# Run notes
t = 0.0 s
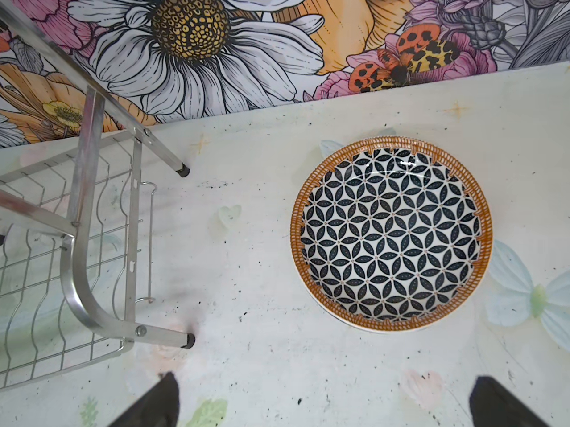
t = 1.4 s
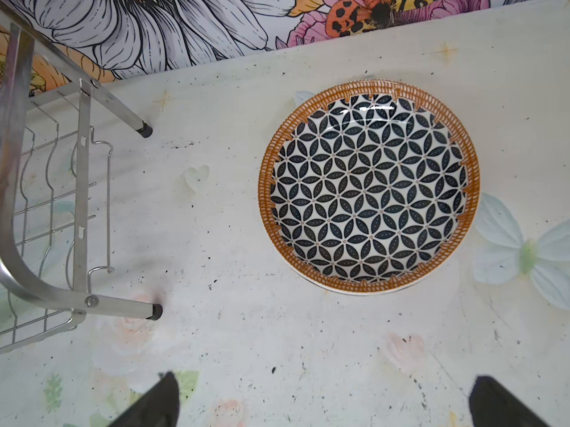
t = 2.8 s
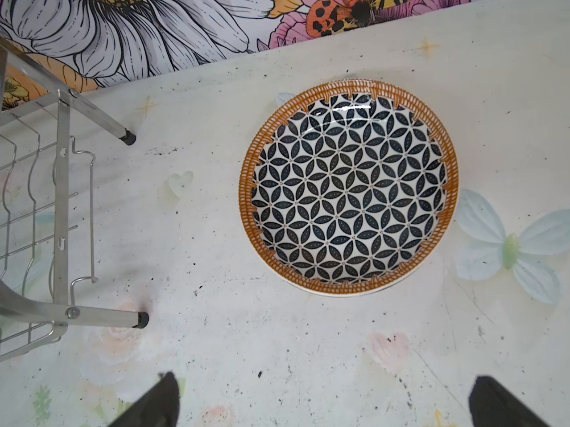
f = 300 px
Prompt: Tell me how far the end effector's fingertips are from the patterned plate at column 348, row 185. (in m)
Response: 0.229

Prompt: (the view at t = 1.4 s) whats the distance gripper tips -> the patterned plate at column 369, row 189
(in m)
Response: 0.229

